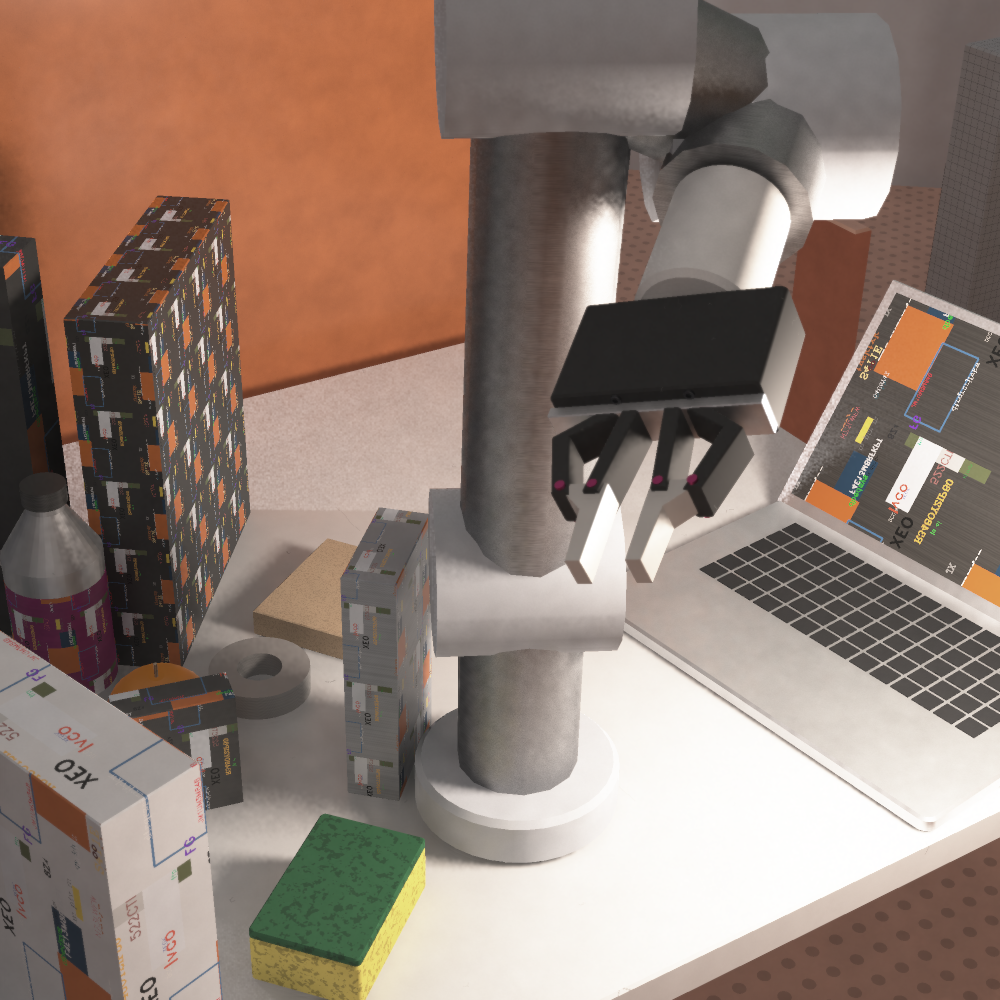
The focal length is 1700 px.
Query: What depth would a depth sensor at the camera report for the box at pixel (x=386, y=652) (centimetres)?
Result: It's 105.2 centimeters away.
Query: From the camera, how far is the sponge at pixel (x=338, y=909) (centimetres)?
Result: I'd estimate 97.5 centimeters.
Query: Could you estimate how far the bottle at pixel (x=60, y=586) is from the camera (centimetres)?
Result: Somewhere near 112.2 centimeters.
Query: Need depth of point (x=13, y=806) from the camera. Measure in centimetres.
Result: Depth: 81.9 centimeters.
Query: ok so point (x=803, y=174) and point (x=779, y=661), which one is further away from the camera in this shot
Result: I'd go with point (x=779, y=661).
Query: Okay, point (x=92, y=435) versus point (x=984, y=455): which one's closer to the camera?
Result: Point (x=92, y=435) is nearer.
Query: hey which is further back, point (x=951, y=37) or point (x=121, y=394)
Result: I'd go with point (x=951, y=37).
